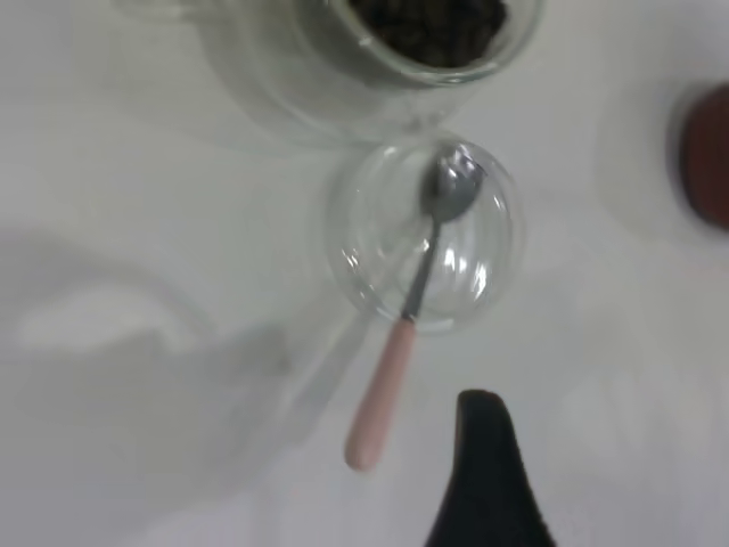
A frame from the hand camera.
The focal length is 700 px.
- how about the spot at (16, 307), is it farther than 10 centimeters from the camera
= yes
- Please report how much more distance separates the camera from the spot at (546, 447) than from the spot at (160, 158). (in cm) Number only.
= 7.8
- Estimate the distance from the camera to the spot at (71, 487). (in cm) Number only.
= 24.3
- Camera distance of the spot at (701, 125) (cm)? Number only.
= 36.9
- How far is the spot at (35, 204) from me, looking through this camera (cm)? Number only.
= 24.0
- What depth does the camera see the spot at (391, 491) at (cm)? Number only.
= 30.0
